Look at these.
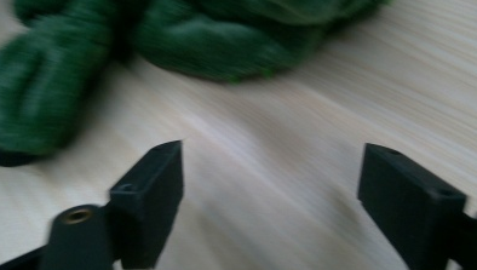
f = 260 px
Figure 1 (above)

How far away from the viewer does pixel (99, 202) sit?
Around 10.5 centimetres.
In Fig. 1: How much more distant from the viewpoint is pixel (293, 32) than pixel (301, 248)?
Roughly 2.5 centimetres.
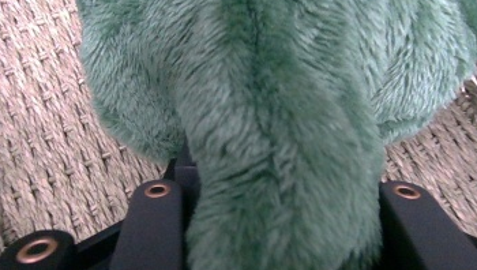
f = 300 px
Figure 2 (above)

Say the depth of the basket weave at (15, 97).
It's about 17.6 centimetres away.
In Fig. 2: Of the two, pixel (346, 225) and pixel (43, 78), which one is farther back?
Pixel (43, 78) is further away.
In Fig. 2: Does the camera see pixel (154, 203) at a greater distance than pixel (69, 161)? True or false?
false
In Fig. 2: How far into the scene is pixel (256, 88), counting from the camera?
Estimated at 6.6 centimetres.
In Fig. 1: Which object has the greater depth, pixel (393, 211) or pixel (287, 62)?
Pixel (287, 62), by depth.
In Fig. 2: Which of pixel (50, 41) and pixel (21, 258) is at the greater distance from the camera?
Pixel (50, 41) is the farther one.
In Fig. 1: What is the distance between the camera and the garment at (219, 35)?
Roughly 12.6 centimetres.
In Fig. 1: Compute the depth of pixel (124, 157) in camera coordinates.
Around 12.2 centimetres.
